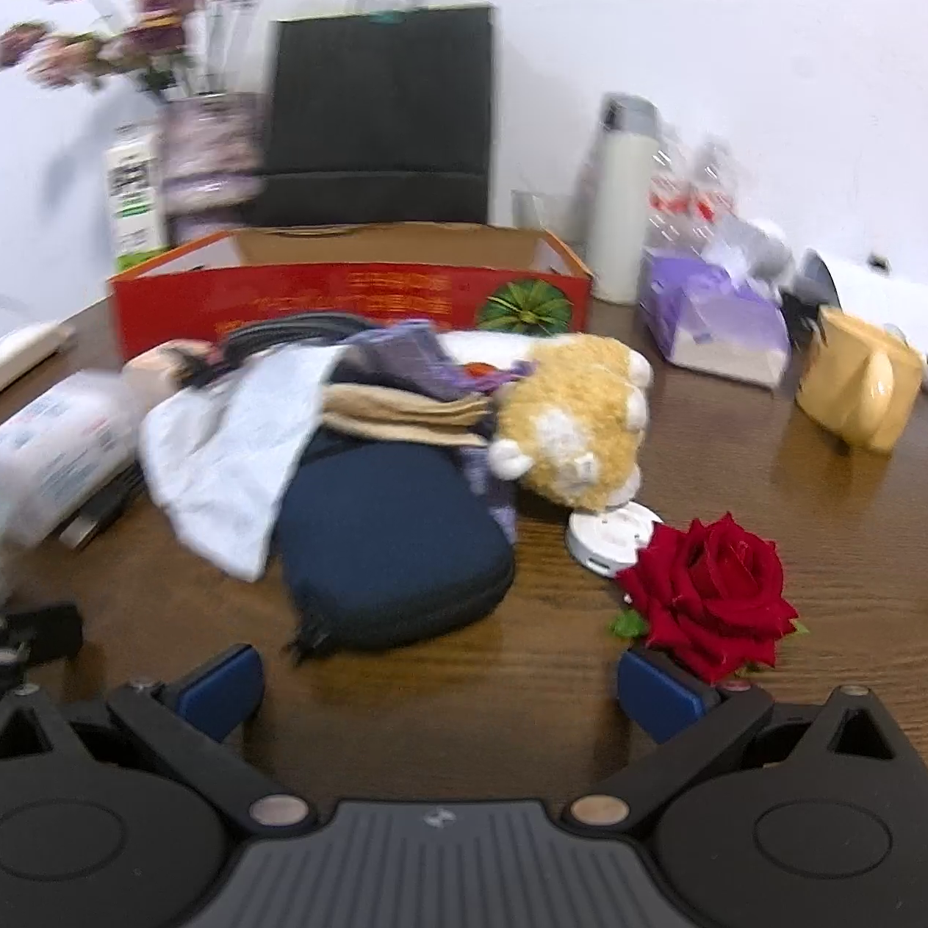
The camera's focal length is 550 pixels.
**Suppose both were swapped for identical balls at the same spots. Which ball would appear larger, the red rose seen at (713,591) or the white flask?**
the red rose

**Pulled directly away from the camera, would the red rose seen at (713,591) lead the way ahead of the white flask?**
no

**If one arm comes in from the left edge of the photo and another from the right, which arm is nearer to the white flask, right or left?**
right

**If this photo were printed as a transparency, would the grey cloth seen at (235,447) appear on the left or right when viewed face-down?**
right

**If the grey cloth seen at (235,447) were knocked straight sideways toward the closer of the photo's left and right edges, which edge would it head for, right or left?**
left

